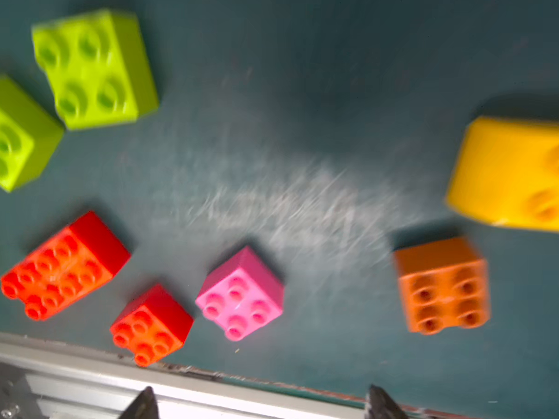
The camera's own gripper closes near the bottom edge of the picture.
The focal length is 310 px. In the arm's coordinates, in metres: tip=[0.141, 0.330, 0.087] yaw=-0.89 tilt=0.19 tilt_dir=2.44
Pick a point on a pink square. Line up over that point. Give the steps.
Pink square: pixel (240, 293)
Going straight down, the gripper lands at: (279, 260)
Gap right in the image ~ -0.018 m
Gap up in the image ~ -0.008 m
Image right, in the arm's axes = (cos(yaw), sin(yaw)) = (cos(-0.89), sin(-0.89)) = (0.629, -0.777)
Image up, in the arm's axes = (-sin(yaw), cos(yaw)) = (0.777, 0.629)
Move = gap right * image right + gap up * image up = -0.018 * (0.629, -0.777) + (-0.008) * (0.777, 0.629) = (-0.018, 0.009) m
New position = tip + move = (0.141, 0.330) + (-0.018, 0.009) = (0.123, 0.339) m
Distance to move = sqrt((-0.018)**2 + 0.009**2) = 0.02012 m
Lined up already (within 0.02 m)? 0.02012 >= 0.02, so no
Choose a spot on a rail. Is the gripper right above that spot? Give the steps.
Rail: pixel (259, 414)
Going straight down, the gripper lands at: (279, 260)
Gap right in the image ~ -0.010 m
Gap up in the image ~ -0.125 m
Image right, in the arm's axes = (cos(yaw), sin(yaw)) = (cos(-0.89), sin(-0.89)) = (0.629, -0.777)
Image up, in the arm's axes = (-sin(yaw), cos(yaw)) = (0.777, 0.629)
Move = gap right * image right + gap up * image up = -0.010 * (0.629, -0.777) + (-0.125) * (0.777, 0.629) = (-0.103, -0.071) m
New position = tip + move = (0.141, 0.330) + (-0.103, -0.071) = (0.038, 0.259) m
Distance to move = sqrt((-0.103)**2 + (-0.071)**2) = 0.125 m
Lined up (within 0.02 m)? 0.125 >= 0.02, so no
